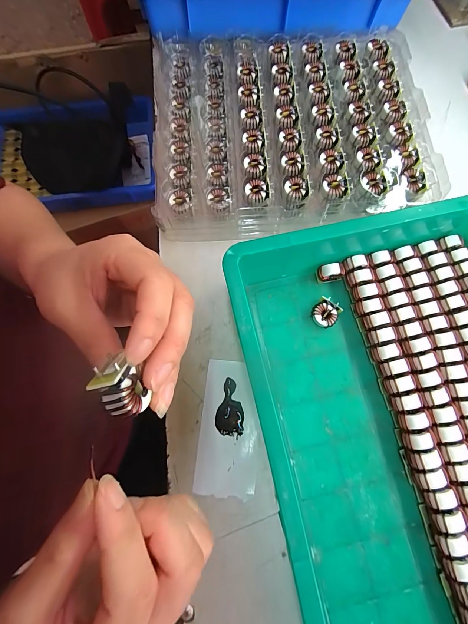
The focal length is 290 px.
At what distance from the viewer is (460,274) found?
0.279 meters

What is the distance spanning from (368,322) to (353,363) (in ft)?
0.147

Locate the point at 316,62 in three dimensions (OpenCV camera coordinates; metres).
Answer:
(0.102, -0.307, 0.318)

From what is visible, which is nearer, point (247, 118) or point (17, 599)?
point (17, 599)

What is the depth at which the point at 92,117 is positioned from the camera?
0.580 m

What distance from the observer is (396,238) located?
270 mm

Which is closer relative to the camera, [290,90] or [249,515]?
[249,515]

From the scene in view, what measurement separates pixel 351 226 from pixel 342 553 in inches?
10.87

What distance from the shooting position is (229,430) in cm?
29.4

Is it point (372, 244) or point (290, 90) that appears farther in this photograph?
point (290, 90)

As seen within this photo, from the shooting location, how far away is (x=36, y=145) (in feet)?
2.125

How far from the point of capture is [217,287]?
317 mm

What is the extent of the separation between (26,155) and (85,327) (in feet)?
2.440

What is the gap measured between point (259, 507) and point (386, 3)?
61.9 centimetres

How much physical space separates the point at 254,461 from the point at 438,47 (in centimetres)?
60.7

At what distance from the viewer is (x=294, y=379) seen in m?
0.296

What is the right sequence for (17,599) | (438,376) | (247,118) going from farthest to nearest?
(247,118) → (438,376) → (17,599)

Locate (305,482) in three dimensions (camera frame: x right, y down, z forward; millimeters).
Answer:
(66, 148, 279)

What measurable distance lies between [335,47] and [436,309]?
1.107 feet

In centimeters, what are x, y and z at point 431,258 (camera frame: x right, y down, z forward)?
(20.2, -5.7, 28.1)

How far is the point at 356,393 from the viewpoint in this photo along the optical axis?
0.289 metres

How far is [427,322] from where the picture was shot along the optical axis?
273 mm

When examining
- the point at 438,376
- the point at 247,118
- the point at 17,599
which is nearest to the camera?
the point at 17,599
